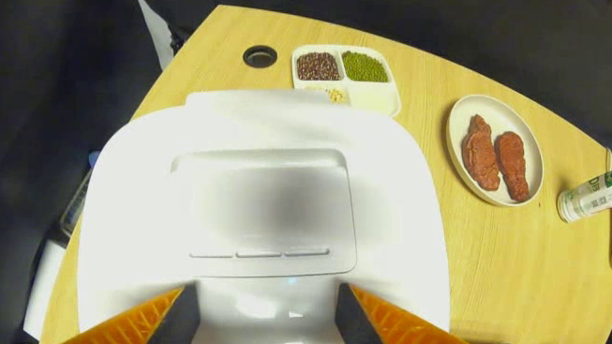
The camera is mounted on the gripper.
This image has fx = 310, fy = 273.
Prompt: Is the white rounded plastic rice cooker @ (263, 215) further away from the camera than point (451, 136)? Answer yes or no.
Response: no

